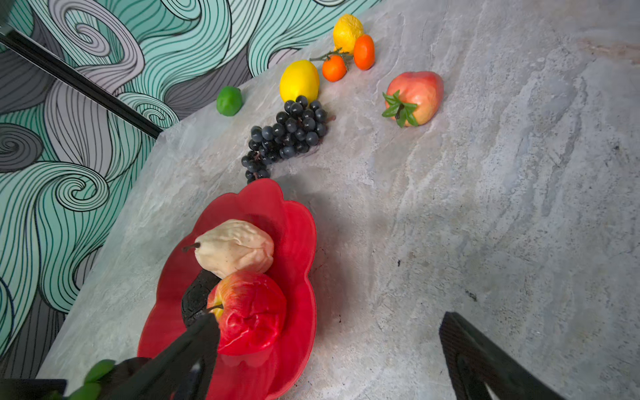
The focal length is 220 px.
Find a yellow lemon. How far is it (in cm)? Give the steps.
Location: (301, 77)
Endpoints: (280, 80), (319, 81)
Span in the image = sqrt((319 - 280)^2 + (81 - 80)^2) = 39 px
Real span: about 6.5 cm
Depth = focal length * real span / span in the image = 220 * 6.5 / 39 = 36.7 cm
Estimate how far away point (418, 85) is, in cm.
24.1
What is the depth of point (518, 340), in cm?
15.4
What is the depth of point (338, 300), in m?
0.23
